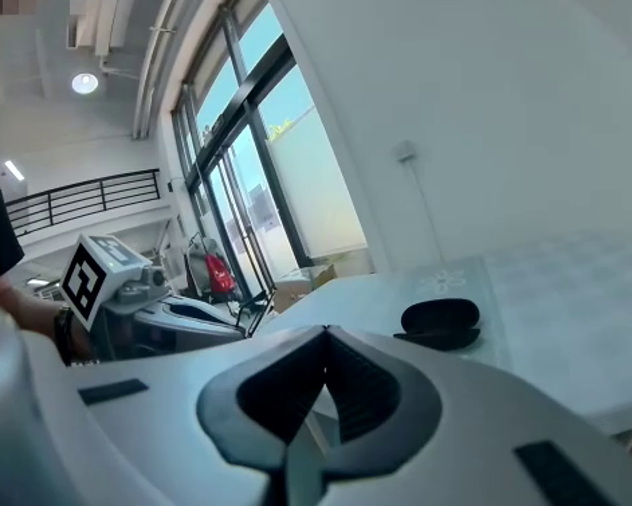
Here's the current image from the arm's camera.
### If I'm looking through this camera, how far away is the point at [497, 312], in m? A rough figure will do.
0.33

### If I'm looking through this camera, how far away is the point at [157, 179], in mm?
3910

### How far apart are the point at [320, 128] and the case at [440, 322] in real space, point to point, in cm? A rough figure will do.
154

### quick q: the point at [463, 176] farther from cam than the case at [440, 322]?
Yes.

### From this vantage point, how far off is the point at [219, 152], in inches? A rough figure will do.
93

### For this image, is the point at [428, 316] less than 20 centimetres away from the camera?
No.

